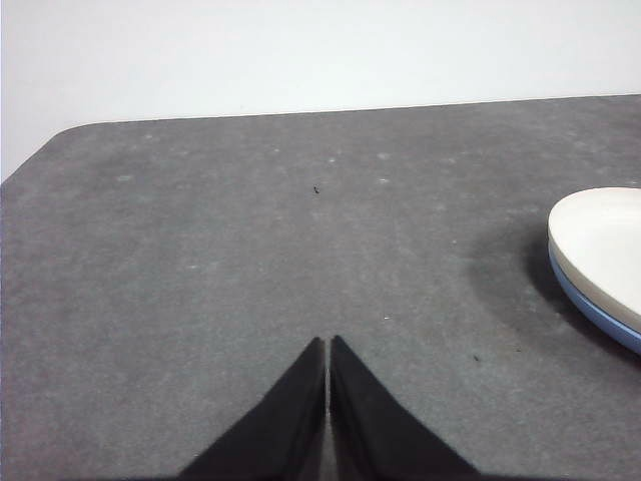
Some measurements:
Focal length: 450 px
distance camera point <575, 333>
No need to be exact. Maybe 0.30 m.
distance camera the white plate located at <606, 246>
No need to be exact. Maybe 0.35 m.
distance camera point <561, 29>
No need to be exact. Maybe 0.70 m.
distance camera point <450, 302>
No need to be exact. Maybe 0.32 m.
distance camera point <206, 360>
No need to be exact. Maybe 0.28 m.
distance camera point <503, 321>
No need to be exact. Maybe 0.31 m.
